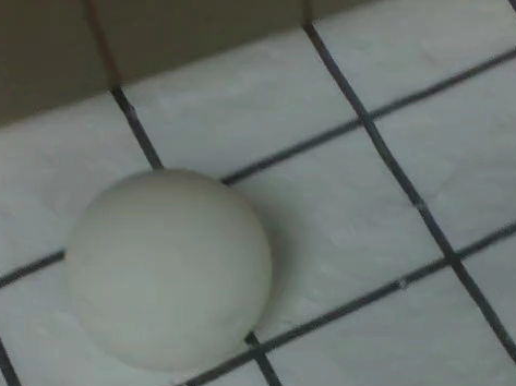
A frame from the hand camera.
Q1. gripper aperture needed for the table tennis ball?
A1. 4.0cm

